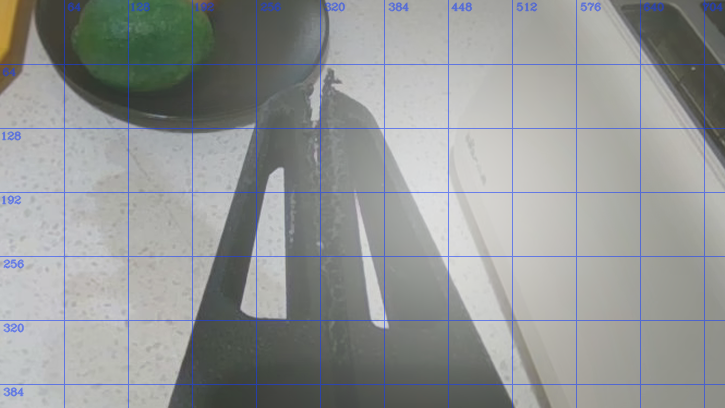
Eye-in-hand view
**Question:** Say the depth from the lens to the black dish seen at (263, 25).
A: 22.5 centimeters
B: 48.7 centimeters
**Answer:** B

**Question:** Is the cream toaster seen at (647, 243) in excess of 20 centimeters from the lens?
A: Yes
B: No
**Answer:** A

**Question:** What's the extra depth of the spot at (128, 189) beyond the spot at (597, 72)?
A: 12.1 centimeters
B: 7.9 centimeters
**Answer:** B

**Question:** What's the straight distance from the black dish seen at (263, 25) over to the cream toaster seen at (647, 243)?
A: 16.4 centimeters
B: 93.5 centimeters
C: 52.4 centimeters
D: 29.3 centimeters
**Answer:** D

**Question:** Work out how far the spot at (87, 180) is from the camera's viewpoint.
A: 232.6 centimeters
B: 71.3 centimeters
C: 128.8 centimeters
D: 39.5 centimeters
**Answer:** D

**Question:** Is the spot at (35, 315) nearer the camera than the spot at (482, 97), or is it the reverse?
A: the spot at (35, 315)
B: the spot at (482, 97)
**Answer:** A

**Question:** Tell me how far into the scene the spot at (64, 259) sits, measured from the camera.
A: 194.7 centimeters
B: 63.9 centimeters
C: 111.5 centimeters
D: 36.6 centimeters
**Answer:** D

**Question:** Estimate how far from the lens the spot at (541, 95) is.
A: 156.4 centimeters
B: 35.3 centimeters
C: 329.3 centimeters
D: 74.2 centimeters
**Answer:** B

